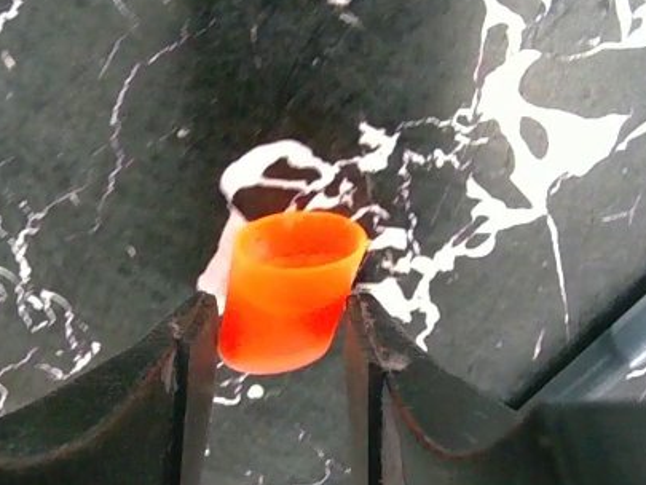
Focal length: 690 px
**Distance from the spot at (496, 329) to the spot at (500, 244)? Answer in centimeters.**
2.5 centimeters

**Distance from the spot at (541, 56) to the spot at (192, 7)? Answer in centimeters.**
5.9 centimeters

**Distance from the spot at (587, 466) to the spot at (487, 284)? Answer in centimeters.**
11.7 centimeters

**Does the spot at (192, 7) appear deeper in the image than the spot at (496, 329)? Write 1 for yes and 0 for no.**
0

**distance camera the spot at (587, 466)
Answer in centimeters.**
3.4 centimeters

